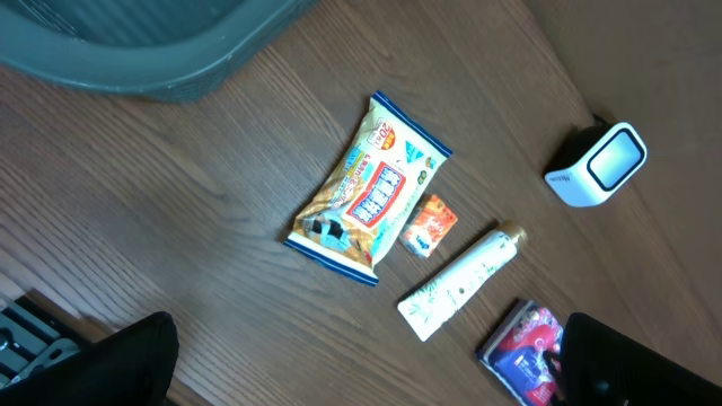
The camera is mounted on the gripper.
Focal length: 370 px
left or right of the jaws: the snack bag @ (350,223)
Left.

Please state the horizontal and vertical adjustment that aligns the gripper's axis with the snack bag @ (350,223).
Left by 0.016 meters, then down by 0.154 meters.

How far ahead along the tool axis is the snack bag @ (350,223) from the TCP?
Approx. 0.334 meters.

